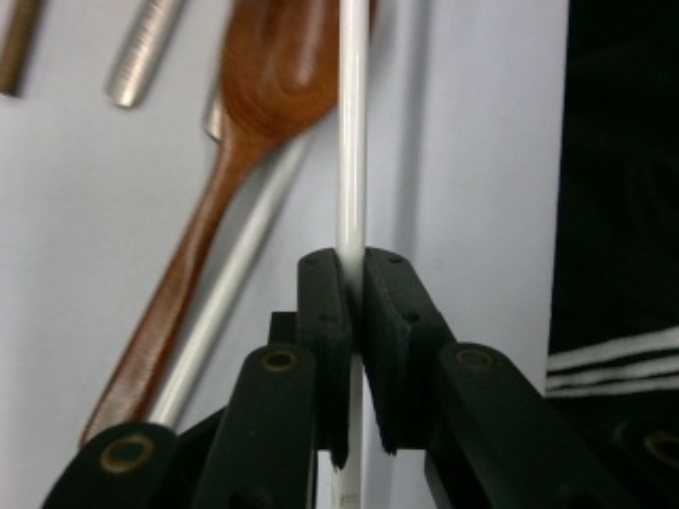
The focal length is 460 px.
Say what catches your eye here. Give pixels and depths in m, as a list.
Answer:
- long white utensil (351,128): 0.095 m
- wooden spoon (272,85): 0.136 m

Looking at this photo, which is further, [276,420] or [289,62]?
[289,62]

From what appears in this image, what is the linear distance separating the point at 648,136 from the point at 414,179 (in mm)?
110

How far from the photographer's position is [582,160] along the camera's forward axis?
194mm

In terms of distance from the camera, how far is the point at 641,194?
190 millimetres

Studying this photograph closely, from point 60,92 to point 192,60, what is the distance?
48 millimetres

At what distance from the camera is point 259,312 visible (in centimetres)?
15.1

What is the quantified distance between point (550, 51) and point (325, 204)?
86mm

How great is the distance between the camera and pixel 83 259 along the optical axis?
0.153 meters

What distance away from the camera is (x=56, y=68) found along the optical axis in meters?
0.154

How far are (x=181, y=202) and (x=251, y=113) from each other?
0.129 ft

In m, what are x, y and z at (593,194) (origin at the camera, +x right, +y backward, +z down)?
(0.102, -0.192, -0.025)

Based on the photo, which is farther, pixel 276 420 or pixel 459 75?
pixel 459 75

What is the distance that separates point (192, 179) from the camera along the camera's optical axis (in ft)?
0.500

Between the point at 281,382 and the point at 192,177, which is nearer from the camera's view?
the point at 281,382

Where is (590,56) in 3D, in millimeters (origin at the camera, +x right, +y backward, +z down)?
(105, -199, -83)

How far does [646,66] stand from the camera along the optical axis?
0.641 feet

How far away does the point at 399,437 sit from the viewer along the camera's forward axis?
0.250ft
